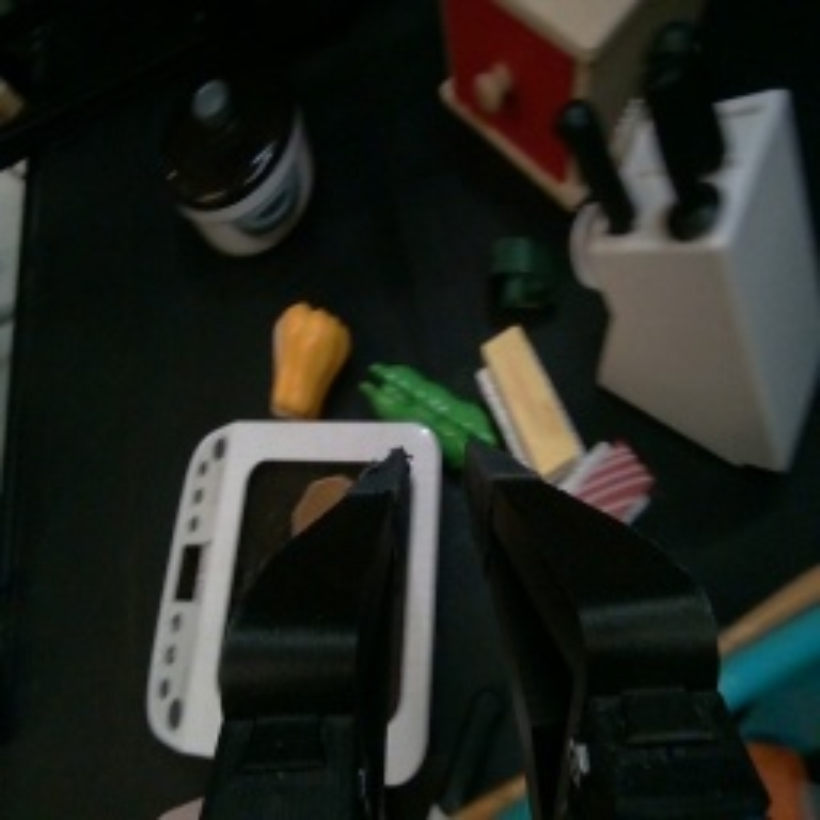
Suppose the image is rotated so its left edge becomes the top edge. Would the wooden block at (552, 446) be above or below the green pea pod? below
If this photo were mirrored by mistake, on which side of the wooden block at (552, 446) would the green pea pod appear, left or right? right
